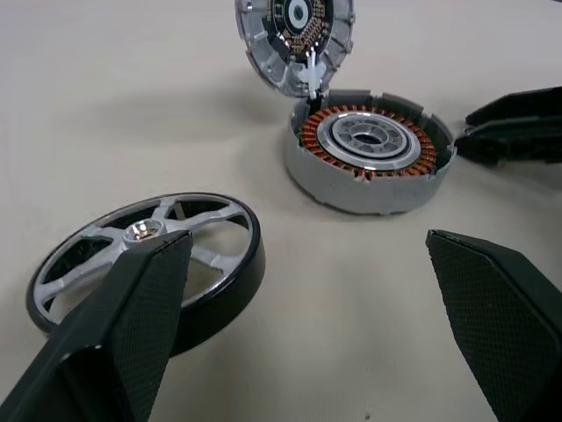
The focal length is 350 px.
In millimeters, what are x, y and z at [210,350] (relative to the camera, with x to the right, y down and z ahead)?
(-25, 49, 123)

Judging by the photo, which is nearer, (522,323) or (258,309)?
(522,323)

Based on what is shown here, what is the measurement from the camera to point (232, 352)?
0.403 ft

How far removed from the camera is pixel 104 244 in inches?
5.38

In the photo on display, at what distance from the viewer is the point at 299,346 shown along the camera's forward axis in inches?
4.96

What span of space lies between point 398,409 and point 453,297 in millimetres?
42

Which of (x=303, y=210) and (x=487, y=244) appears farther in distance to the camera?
(x=303, y=210)

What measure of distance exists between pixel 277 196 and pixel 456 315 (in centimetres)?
11.8

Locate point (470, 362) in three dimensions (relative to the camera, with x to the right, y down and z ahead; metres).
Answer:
(0.045, 0.036, 0.081)

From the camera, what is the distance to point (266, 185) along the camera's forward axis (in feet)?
0.64

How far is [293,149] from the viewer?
185 mm

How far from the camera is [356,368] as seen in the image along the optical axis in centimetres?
11.9

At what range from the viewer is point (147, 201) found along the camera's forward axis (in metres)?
0.16

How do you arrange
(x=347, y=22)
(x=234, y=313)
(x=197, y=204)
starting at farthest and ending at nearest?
(x=347, y=22) > (x=197, y=204) > (x=234, y=313)

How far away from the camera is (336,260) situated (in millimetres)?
159

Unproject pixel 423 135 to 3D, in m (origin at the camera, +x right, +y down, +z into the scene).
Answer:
(0.085, -0.045, 0.204)

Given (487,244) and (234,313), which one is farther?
(234,313)

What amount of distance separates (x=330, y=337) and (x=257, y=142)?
135 millimetres

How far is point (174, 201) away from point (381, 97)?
15.0cm

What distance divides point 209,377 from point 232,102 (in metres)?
0.19

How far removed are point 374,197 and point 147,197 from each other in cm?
11.8

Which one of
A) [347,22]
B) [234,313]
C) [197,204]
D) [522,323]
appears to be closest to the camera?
[522,323]

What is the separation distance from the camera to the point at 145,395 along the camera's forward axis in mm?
68
